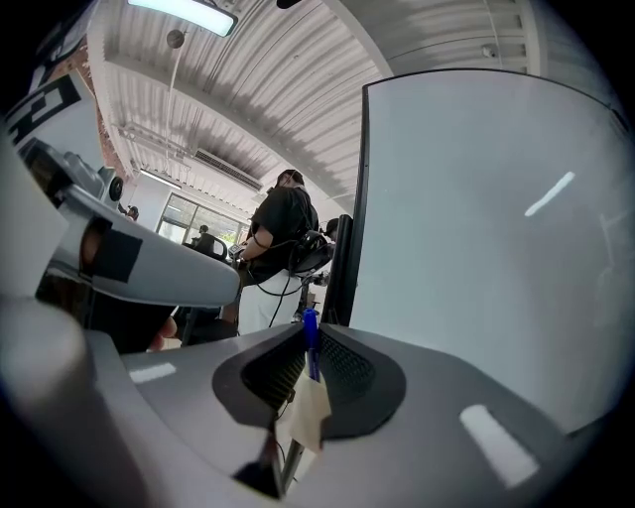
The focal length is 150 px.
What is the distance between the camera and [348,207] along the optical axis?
3.123 m

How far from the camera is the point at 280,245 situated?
2.306 ft

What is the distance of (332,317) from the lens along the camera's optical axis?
0.655 ft

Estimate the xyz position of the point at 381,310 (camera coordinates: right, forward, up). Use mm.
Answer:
(84, 179, -76)

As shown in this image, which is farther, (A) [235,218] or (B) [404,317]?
(A) [235,218]

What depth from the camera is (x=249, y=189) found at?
2.645 m

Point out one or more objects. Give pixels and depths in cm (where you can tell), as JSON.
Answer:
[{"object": "blue marker", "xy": [313, 347], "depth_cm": 9.9}, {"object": "whiteboard", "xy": [476, 247]}]

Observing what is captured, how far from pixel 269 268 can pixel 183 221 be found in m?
4.805

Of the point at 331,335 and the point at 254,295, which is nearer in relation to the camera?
the point at 331,335

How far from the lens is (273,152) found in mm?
1873

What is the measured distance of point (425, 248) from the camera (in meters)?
0.171

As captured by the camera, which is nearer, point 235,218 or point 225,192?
point 225,192

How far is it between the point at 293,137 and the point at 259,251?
75.44 inches

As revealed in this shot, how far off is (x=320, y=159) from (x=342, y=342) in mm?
2516

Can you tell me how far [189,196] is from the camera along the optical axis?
348.6 cm

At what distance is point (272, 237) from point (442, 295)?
0.663 m

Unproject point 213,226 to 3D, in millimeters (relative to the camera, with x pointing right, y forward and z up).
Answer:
(-3274, 4188, 803)

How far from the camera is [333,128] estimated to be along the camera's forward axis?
155.3 centimetres
